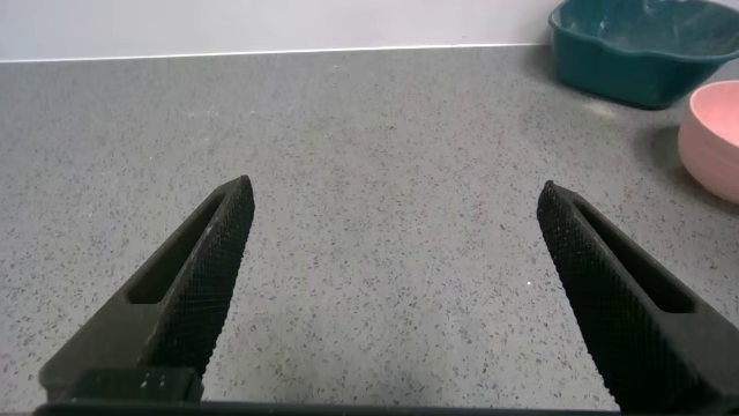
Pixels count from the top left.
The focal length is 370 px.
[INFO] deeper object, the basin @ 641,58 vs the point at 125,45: the point at 125,45
